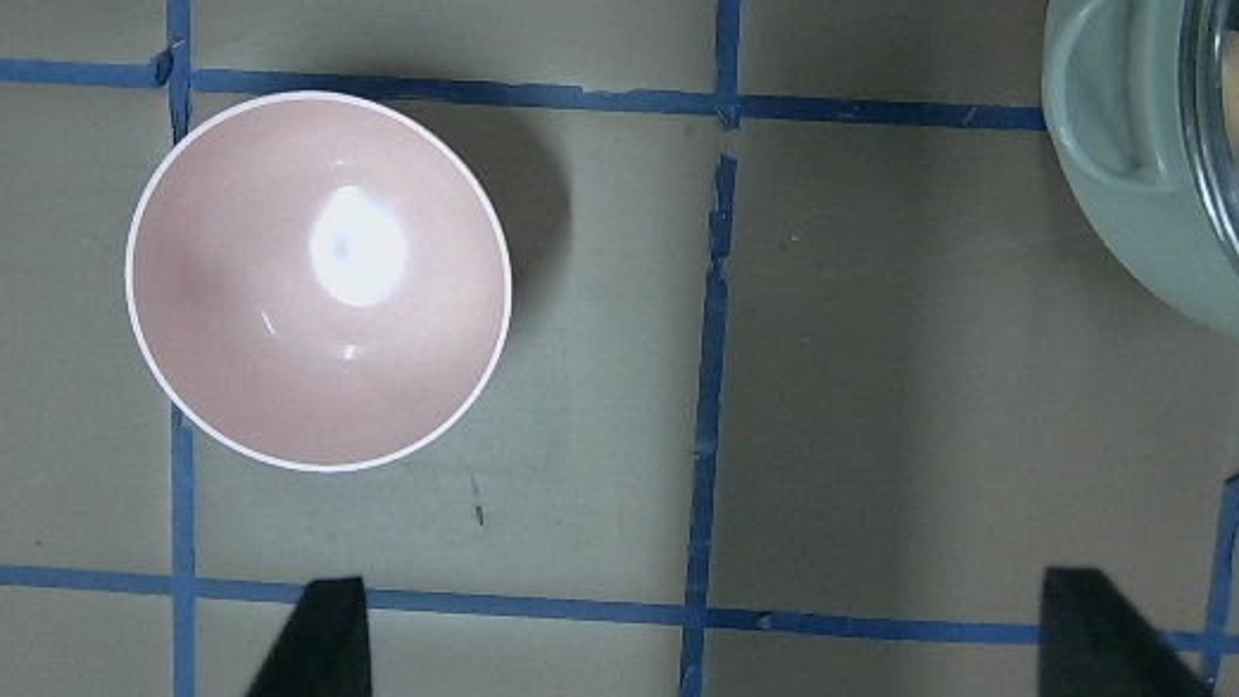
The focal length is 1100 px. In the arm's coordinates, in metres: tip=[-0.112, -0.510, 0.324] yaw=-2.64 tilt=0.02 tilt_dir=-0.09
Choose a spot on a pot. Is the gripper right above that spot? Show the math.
Pot: pixel (1204, 41)
Spot straight below the gripper: (657, 260)
Error right in the picture ≈ 0.167 m
Error up in the picture ≈ 0.086 m
Picture right, in the arm's axes = (cos(yaw), sin(yaw)) = (cos(-2.64), sin(-2.64)) = (-0.877, -0.481)
Picture up, in the arm's axes = (-sin(yaw), cos(yaw)) = (0.481, -0.877)
Move = error right · picture right + error up · picture up = 0.167 · (-0.877, -0.481) + 0.086 · (0.481, -0.877) = (-0.105, -0.156) m
New position = tip + move = (-0.112, -0.510) + (-0.105, -0.156) = (-0.217, -0.666) m
Length of the move = √((-0.105)² + (-0.156)²) = 0.188 m
Lined up (within 0.02 m)? 0.188 ≥ 0.02, so no
